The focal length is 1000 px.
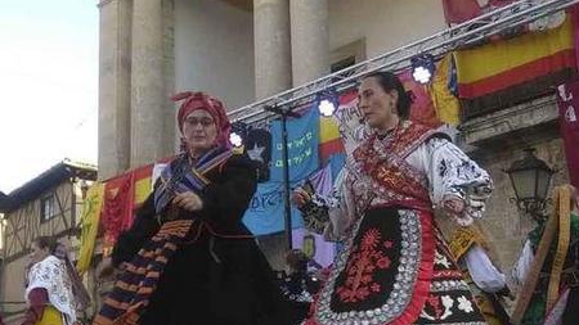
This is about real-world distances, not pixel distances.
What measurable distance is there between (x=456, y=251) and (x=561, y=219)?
2.43ft

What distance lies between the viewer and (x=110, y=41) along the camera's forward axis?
62.9ft

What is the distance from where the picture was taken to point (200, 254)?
4.71 metres

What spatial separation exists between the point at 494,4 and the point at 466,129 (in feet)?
5.04

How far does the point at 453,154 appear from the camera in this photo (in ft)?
15.1

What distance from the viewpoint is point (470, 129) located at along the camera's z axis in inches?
478

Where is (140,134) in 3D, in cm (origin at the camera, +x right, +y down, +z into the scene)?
(-264, -50, 1775)

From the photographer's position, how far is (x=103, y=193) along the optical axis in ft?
56.0

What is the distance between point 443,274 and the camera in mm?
4506

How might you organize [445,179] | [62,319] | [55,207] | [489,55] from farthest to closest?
[55,207], [489,55], [62,319], [445,179]

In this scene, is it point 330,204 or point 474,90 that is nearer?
point 330,204

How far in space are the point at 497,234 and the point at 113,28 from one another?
10.1 m

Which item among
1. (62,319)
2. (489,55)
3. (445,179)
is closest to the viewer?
(445,179)

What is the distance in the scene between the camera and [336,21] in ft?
67.4

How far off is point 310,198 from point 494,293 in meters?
1.65

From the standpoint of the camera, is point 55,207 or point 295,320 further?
point 55,207

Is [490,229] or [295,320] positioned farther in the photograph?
[490,229]

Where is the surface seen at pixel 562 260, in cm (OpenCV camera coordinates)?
(183, 65, 667)

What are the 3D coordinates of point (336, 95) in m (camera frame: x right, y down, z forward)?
(0.52, -0.75, 11.11)

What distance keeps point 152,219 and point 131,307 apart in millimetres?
551

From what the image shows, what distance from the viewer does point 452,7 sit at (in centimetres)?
1179

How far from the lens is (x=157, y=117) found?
59.1ft

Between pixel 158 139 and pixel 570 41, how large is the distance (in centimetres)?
877
